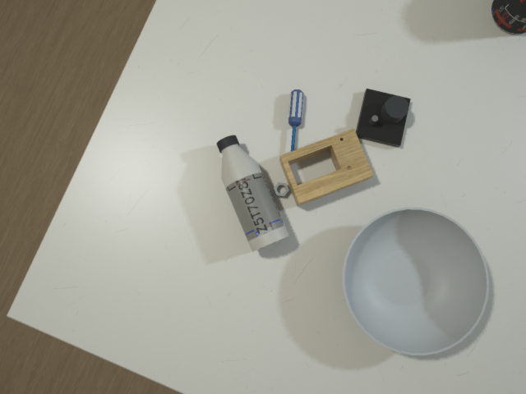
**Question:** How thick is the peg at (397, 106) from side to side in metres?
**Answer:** 0.033

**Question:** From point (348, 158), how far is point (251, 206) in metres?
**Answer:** 0.150

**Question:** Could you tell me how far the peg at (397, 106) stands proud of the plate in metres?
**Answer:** 0.024

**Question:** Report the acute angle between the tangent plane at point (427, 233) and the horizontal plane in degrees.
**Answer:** 43

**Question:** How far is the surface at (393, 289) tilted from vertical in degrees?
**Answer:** 90

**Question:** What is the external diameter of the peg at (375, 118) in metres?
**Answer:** 0.009

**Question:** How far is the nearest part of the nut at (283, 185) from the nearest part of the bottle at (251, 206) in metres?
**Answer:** 0.012

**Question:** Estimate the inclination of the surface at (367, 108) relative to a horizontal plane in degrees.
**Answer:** 1

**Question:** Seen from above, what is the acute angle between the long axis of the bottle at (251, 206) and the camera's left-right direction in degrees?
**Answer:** 67

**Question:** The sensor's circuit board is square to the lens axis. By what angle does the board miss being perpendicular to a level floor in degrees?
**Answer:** 83

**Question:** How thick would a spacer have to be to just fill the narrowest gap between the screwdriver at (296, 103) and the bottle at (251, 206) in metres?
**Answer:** 0.054

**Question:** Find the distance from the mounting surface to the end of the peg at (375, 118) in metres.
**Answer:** 0.021

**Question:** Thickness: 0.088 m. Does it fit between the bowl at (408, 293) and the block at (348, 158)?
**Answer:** no

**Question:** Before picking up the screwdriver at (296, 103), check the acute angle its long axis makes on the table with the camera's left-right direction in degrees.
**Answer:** 85

